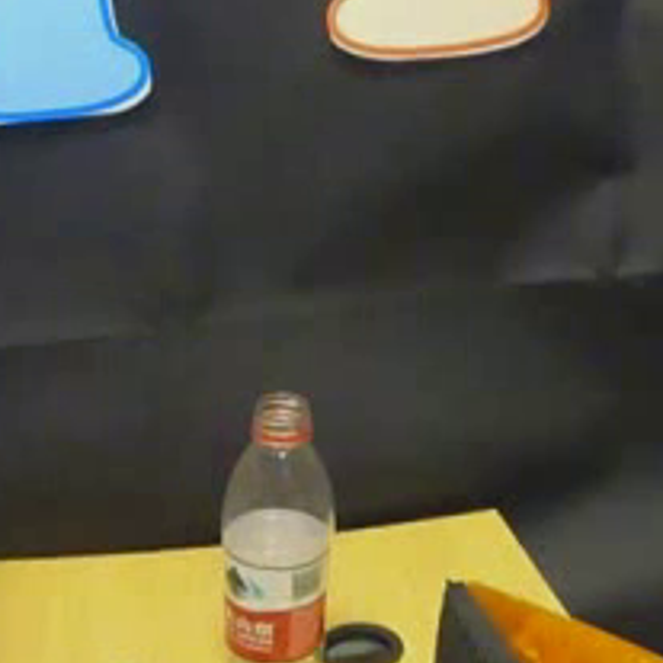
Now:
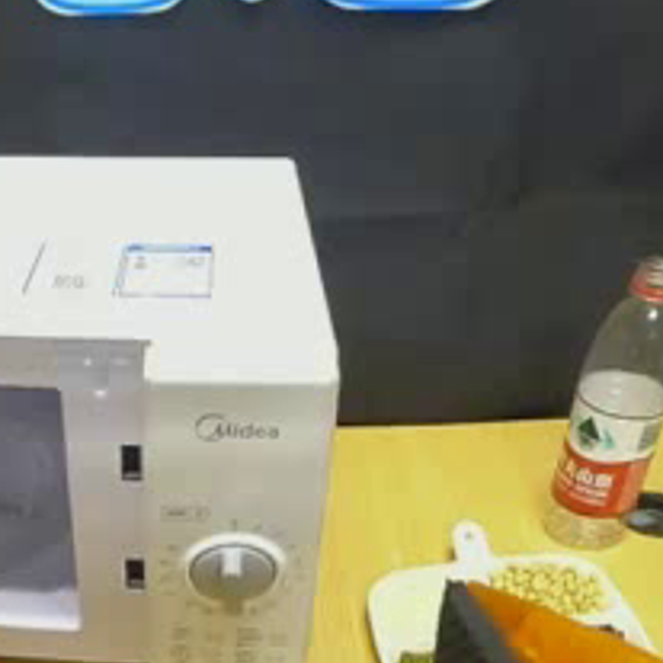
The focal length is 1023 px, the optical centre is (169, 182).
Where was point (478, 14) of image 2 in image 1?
[131, 115]
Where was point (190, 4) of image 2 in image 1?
out of view
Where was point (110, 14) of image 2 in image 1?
out of view
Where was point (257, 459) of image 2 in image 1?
out of view
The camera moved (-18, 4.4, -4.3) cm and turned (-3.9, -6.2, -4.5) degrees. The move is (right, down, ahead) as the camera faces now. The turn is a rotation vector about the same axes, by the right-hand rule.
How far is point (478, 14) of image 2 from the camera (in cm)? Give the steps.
In image 1: (131, 115)
Lens distortion: too large to triangulate
Depth by eye ≈ 71.1 cm
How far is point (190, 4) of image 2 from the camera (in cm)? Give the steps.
In image 1: out of view, so can't triangulate
Depth by eye ≈ 71.3 cm
